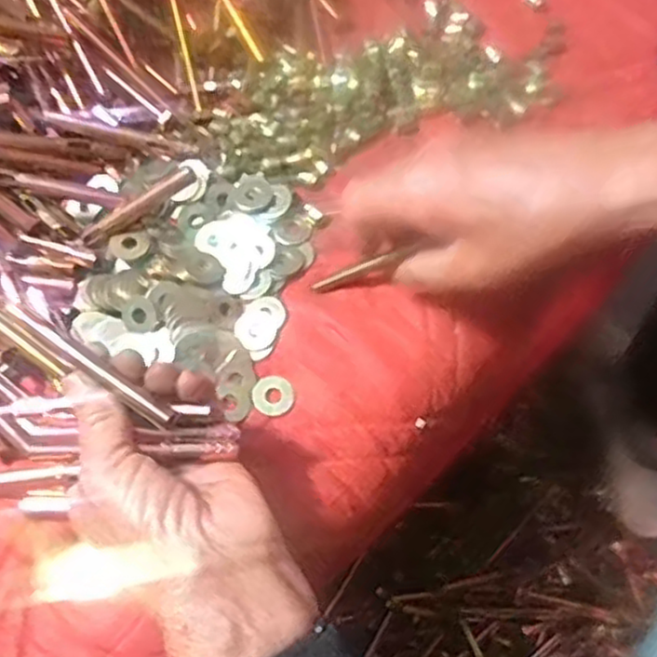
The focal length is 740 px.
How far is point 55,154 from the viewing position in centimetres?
43.6

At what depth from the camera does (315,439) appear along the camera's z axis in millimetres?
381

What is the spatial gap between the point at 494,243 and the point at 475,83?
0.585ft

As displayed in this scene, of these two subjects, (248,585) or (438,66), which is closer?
(248,585)

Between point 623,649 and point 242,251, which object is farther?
point 623,649

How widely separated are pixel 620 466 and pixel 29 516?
0.59m

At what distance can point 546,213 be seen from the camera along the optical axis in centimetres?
32.2

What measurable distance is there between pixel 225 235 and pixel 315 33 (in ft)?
0.55

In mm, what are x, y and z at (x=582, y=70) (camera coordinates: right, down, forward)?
(158, -160, 480)

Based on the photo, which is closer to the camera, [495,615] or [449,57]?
[449,57]

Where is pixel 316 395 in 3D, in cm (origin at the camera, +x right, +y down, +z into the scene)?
(-0.6, 3.6, 38.8)

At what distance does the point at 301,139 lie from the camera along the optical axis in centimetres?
45.1

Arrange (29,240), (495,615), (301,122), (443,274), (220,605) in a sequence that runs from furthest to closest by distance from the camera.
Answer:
(495,615)
(301,122)
(29,240)
(443,274)
(220,605)

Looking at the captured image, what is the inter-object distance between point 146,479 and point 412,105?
0.970 ft

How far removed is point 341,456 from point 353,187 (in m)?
0.14

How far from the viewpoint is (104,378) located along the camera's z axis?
0.32m

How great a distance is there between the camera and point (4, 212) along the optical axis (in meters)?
0.41

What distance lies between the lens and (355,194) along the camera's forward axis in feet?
1.21

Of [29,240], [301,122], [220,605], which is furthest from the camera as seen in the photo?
[301,122]

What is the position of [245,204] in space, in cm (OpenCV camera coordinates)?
(-4.8, -7.1, 43.4)

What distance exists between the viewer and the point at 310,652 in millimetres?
272

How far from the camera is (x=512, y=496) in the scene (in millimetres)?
738

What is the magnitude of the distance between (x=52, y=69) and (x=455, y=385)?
11.96 inches
